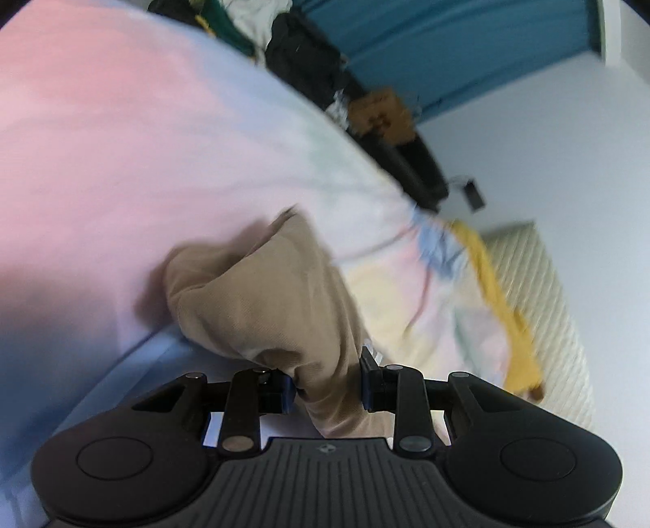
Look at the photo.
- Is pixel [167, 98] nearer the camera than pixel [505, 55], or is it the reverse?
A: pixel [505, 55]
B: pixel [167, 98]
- B: pixel [167, 98]
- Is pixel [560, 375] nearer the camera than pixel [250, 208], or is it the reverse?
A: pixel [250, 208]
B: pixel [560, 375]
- A: pixel [250, 208]
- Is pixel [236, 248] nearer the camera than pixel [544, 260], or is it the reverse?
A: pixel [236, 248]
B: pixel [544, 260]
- A: pixel [236, 248]
